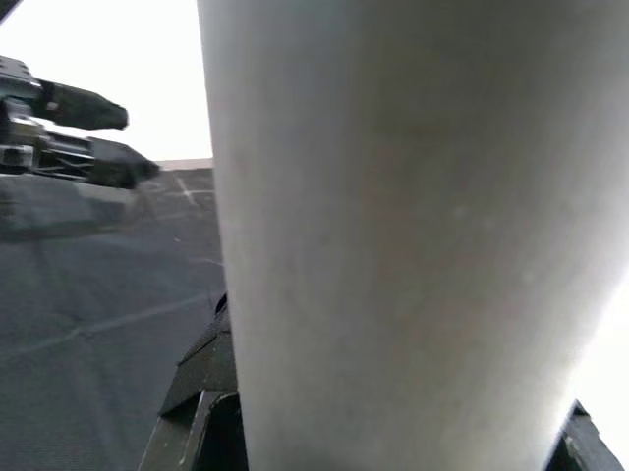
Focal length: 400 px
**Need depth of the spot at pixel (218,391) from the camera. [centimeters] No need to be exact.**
6 centimeters

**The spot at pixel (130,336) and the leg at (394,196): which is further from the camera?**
The spot at pixel (130,336)

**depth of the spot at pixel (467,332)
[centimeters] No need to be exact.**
5 centimeters

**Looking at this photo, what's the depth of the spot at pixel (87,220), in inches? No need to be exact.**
10 inches

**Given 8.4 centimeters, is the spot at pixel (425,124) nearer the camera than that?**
Yep

